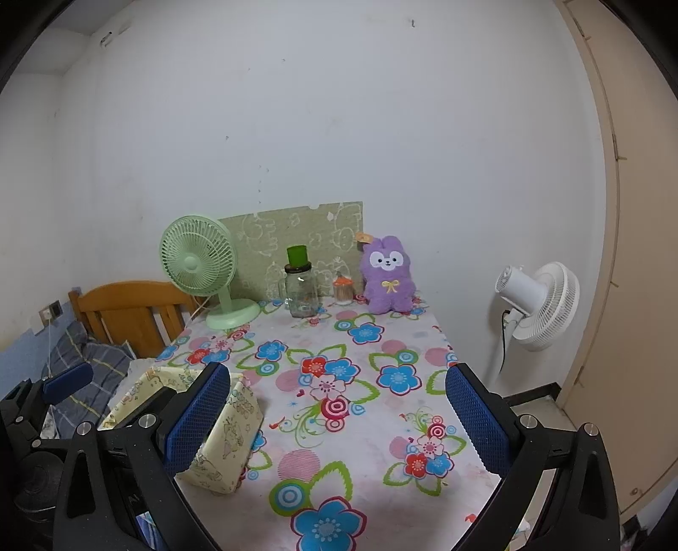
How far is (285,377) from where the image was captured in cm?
47.0

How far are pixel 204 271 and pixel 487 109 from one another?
0.945m

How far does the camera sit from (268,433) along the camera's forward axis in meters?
0.345

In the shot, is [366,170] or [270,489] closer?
[270,489]

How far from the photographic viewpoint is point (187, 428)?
0.067 meters

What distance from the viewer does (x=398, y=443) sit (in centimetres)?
30.9

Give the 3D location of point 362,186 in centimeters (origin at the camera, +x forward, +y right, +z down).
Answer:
(69.6, 7.1, -29.5)

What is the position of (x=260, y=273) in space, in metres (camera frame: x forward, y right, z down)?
(0.806, -0.242, -0.054)

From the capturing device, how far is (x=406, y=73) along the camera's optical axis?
548mm

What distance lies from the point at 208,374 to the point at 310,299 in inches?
23.33

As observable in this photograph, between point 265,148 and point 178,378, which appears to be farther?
point 265,148

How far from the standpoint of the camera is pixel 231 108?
604 mm

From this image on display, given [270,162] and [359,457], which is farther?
[270,162]

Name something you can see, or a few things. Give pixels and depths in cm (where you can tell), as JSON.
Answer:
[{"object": "purple plush bunny", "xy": [388, 276], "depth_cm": 66.2}, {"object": "glass jar", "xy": [301, 295]}]

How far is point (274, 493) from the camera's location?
0.808 ft

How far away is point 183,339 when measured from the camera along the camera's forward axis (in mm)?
630

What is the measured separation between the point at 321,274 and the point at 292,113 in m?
0.501

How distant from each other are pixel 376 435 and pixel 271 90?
87.2 centimetres
